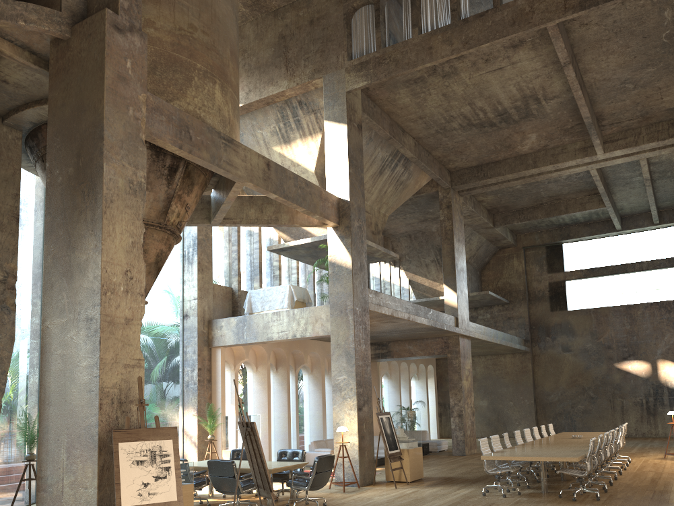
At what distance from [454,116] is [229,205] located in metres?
7.62

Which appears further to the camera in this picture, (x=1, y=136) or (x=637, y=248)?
(x=637, y=248)

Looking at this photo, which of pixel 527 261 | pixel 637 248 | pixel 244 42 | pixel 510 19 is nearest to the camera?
pixel 510 19

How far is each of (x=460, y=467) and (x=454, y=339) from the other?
5.08 metres

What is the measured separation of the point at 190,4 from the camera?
410 inches

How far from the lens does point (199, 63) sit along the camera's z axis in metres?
10.3

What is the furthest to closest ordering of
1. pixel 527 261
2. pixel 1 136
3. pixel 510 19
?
pixel 527 261 > pixel 510 19 > pixel 1 136

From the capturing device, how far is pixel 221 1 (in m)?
11.2

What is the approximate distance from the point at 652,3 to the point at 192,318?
480 inches

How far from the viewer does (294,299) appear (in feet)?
49.1

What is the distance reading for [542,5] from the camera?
474 inches

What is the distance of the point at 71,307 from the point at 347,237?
23.9ft

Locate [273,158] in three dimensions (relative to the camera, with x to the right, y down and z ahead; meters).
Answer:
(-1.69, -2.49, 16.35)

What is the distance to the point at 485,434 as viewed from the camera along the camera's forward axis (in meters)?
26.7

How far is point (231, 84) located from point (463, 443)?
1284 cm

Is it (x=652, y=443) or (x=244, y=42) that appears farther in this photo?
(x=652, y=443)

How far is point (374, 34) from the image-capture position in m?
14.4

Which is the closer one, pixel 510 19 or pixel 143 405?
pixel 143 405

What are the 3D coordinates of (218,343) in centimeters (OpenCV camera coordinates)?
(-306, 234, 1510)

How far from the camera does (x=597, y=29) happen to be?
13.1 metres

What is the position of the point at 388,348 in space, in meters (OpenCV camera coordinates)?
(1.77, 3.27, 20.18)

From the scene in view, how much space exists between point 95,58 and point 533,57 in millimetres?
10082

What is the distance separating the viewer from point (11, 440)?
118ft
